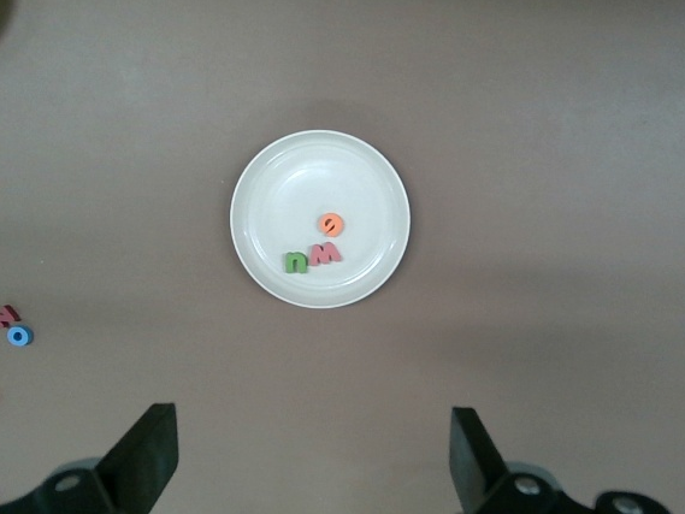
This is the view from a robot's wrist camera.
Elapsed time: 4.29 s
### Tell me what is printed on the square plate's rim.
The plate is round, with a plain rim.

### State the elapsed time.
The elapsed time is 4.29 s.

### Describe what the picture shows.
A round white plate holding three colourful letter pieces sits on a plain greyish-brown surface, with two more pieces at the left edge and two dark gripper fingers at the bottom.

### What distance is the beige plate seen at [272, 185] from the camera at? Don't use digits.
twenty-one inches

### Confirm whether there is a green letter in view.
Yes, there is.

